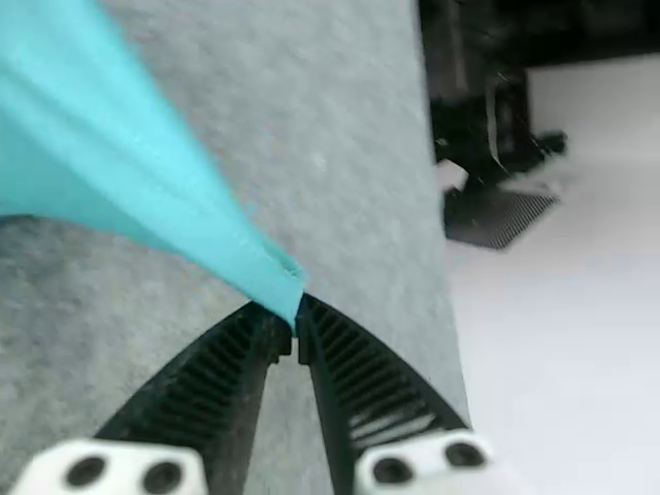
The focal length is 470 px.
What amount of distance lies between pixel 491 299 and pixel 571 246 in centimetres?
18.8

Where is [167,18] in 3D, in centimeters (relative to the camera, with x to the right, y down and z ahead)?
(-8.3, -11.8, 25.0)

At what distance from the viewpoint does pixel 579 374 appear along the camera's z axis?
63.5 cm

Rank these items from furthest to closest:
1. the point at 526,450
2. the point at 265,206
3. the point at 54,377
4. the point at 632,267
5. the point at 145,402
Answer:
the point at 632,267, the point at 526,450, the point at 265,206, the point at 54,377, the point at 145,402

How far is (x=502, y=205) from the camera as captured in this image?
3.337 ft

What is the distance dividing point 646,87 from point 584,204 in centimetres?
30.7

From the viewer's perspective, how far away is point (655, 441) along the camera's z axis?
528 mm

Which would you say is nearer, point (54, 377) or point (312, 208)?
point (54, 377)

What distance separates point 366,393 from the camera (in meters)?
0.094

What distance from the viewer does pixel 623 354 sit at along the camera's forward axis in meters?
0.636

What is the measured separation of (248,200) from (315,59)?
10.3 centimetres

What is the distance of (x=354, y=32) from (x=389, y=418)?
29.2 centimetres

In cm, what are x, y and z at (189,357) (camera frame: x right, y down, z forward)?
(-2.9, 2.5, 10.2)

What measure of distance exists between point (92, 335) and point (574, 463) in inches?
21.49

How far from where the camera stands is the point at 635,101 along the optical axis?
3.309ft

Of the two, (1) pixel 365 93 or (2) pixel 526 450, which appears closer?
(1) pixel 365 93

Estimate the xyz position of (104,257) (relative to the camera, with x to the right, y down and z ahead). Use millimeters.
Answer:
(-116, 9, 250)

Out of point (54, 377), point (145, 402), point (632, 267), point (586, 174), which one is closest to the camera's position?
point (145, 402)

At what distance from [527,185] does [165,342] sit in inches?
37.93

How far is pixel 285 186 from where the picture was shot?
12.22 inches

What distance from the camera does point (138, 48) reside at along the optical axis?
244 millimetres

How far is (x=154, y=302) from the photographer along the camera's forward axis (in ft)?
0.884

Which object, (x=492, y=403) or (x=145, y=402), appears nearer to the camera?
(x=145, y=402)
